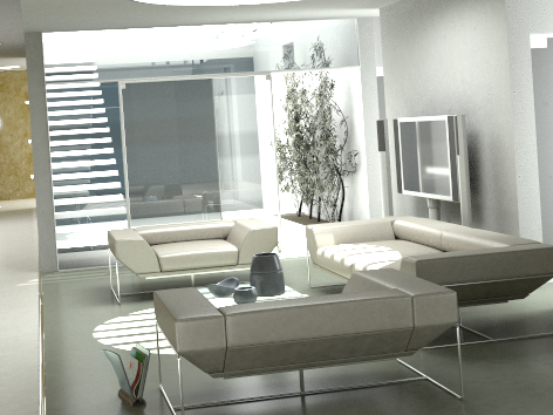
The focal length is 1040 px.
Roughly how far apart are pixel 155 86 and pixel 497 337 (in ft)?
19.9

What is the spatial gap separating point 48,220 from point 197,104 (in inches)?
84.4

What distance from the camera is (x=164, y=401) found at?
19.2 feet

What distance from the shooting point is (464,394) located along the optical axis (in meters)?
5.61

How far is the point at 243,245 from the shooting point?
9387 millimetres

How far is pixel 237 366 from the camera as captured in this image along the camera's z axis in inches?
210

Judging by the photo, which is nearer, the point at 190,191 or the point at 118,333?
the point at 118,333

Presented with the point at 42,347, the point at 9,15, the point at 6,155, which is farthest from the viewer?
the point at 6,155

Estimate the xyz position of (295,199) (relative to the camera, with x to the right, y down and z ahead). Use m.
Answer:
(0.28, -0.12, 15.22)

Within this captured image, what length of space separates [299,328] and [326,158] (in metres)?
7.72

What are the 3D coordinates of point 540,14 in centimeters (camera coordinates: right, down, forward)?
(218, -160, 858)

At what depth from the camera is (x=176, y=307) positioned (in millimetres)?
5442

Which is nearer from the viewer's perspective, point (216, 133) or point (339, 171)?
point (216, 133)

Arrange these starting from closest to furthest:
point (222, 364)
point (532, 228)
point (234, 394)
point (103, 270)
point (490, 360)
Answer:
point (222, 364)
point (234, 394)
point (490, 360)
point (532, 228)
point (103, 270)

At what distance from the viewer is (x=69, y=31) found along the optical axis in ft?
38.0

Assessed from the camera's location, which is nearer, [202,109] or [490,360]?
[490,360]

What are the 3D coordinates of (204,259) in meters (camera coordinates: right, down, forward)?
(-0.64, 0.46, 9.29)

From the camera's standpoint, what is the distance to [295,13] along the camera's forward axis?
11422mm

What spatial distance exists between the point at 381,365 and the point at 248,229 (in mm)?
3284

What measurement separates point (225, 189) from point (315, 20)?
2271 mm

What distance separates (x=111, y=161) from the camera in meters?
11.8

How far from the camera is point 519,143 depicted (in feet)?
28.2

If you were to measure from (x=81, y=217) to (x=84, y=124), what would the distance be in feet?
3.45
